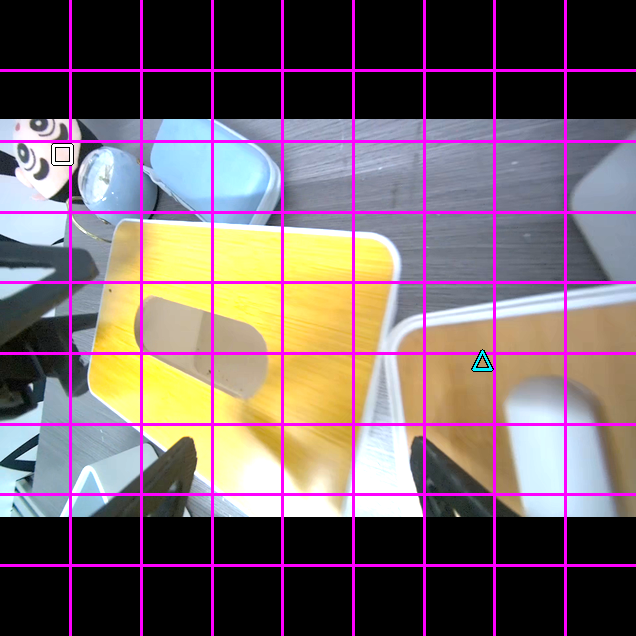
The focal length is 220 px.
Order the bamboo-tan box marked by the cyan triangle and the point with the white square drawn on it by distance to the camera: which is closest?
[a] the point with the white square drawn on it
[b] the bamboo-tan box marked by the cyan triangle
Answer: [b]
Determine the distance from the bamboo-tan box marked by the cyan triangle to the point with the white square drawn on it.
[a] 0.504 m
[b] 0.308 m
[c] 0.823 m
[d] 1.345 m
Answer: [a]
